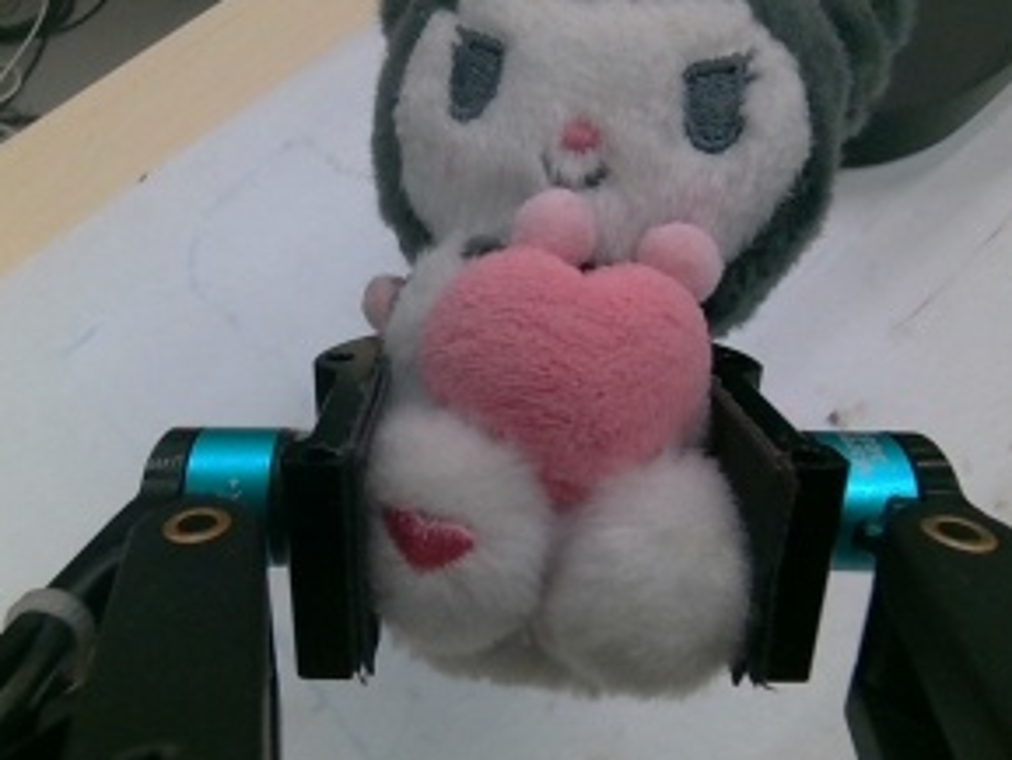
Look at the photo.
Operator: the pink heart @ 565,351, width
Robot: 2.5 cm, roughly.
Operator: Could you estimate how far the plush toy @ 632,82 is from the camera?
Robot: The depth is 7.6 cm.
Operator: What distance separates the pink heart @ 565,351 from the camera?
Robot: The depth is 6.6 cm.
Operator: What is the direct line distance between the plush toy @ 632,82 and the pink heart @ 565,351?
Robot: About 3.0 cm.
